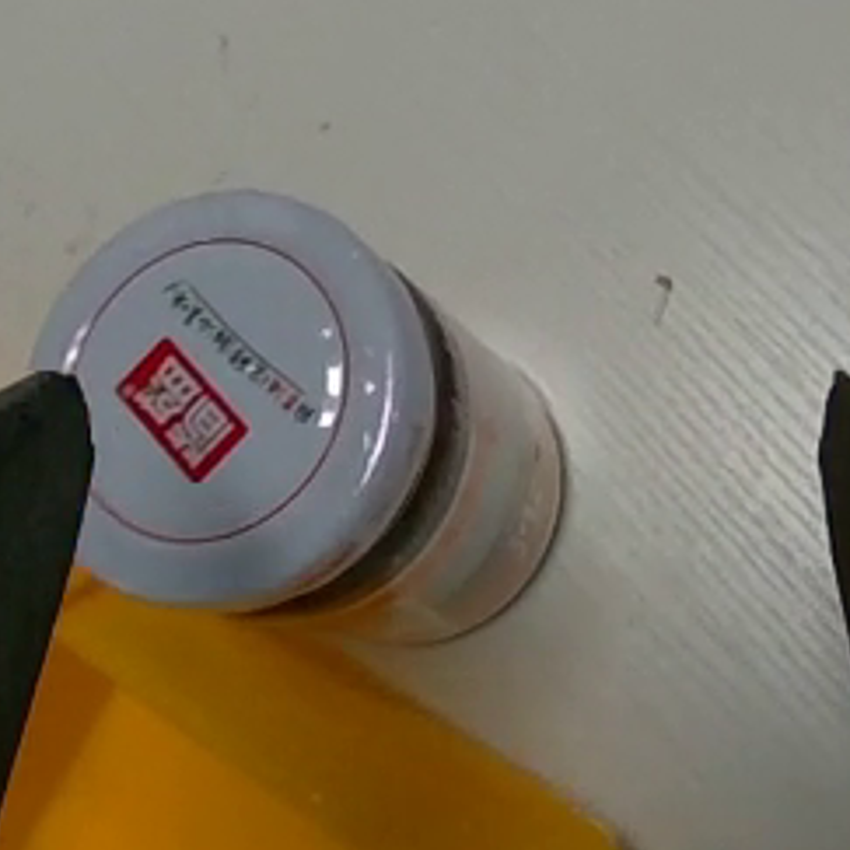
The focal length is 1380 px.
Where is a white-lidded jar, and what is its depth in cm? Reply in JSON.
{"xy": [313, 442], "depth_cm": 19.0}
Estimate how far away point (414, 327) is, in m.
0.198
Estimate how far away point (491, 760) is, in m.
0.237
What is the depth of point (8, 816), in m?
0.281
